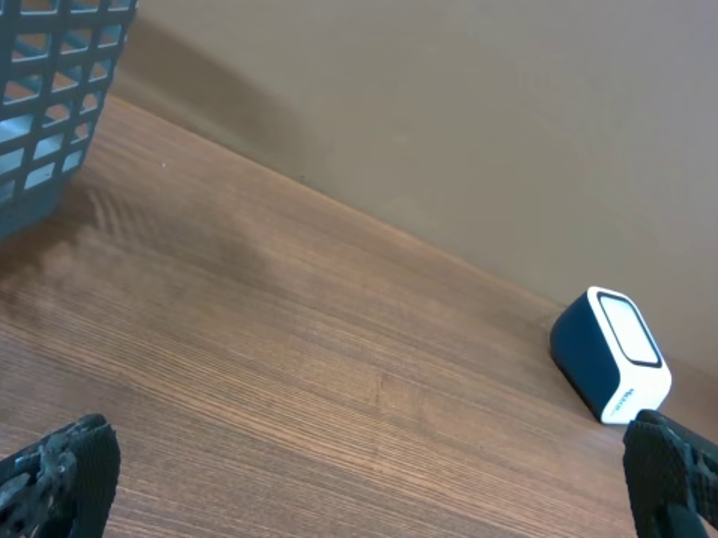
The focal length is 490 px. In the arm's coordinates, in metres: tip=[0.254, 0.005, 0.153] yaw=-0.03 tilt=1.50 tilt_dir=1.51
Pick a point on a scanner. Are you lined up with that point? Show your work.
Scanner: at (612, 355)
Where the gripper would land if it went straight down: below the picture
Error right in the picture: about 0.310 m
Error up in the picture: about 0.295 m
Picture right, in the arm's axes = (cos(yaw), sin(yaw)) = (cos(-0.03), sin(-0.03)) = (1.000, -0.030)
Picture up, in the arm's axes = (-sin(yaw), cos(yaw)) = (0.030, 1.000)
Move = error right * picture right + error up * picture up = 0.310 * (1.000, -0.030) + 0.295 * (0.030, 1.000) = (0.319, 0.286) m
Goal = tip + move = (0.254, 0.005) + (0.319, 0.286) = (0.573, 0.291) m
Length of the move = sqrt(0.319^2 + 0.286^2) = 0.428 m
Lined up (within 0.02 m)? 0.428 >= 0.02, so no
